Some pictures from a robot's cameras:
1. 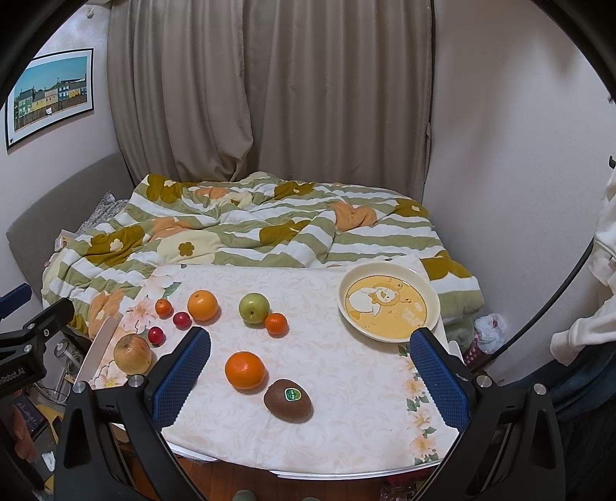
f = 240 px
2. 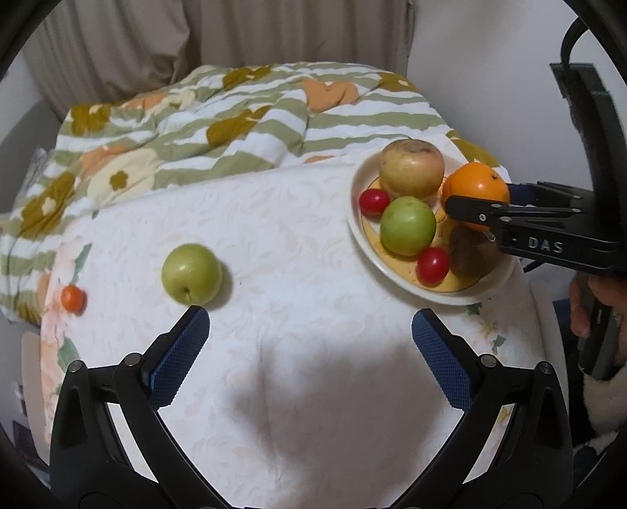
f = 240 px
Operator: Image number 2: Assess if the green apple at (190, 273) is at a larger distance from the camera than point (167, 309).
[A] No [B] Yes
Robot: [A]
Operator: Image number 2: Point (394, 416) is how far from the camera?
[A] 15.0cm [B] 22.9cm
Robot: [A]
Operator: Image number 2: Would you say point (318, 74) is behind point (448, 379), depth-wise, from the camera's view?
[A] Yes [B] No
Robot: [A]
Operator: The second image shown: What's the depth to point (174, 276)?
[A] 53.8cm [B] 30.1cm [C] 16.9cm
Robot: [C]
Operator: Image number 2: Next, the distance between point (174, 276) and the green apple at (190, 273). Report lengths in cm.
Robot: 1.6cm
